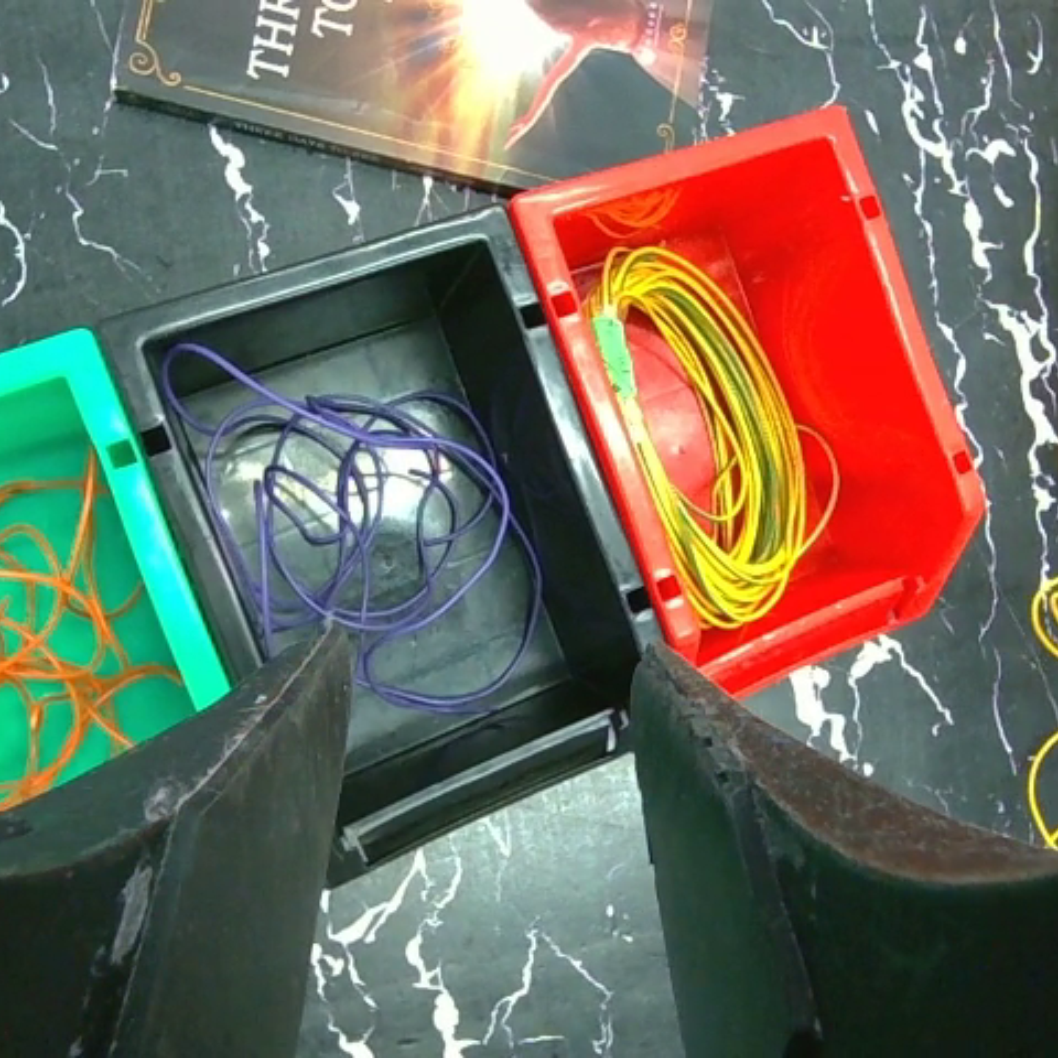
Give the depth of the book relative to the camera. 35.2 cm
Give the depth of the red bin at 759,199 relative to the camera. 33.7 cm
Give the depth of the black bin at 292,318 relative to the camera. 28.4 cm
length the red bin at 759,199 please 17.9 cm
